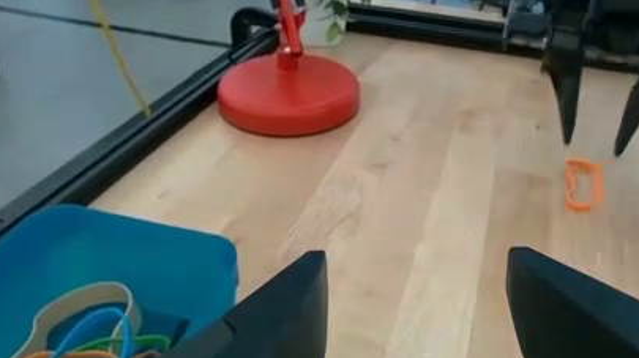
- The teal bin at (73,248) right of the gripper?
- Nope
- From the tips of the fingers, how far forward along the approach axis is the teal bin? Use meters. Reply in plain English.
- Still 0.169 m.
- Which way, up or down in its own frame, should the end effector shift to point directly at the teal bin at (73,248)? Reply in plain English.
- Shift down.
